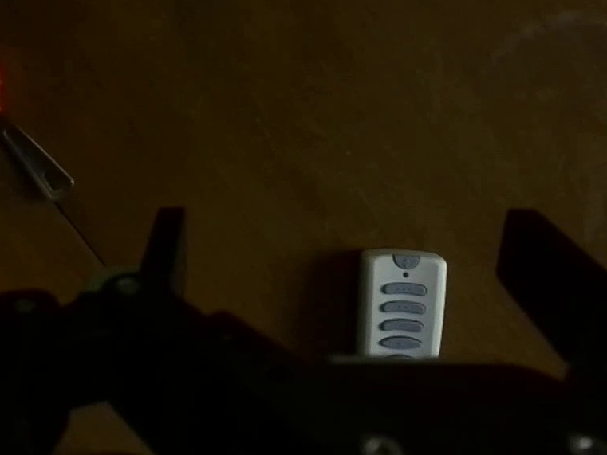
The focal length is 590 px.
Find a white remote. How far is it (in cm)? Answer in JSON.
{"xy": [401, 272], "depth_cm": 35.3}
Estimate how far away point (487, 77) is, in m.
0.346
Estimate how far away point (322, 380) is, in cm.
8.3
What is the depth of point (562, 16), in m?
0.338
